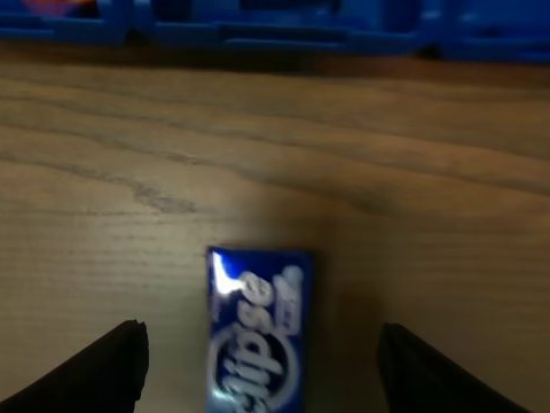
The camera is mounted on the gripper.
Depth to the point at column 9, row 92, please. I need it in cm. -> 15.5 centimeters.
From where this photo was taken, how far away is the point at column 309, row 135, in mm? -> 153 millimeters.
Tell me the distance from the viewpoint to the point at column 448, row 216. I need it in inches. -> 5.9 inches.
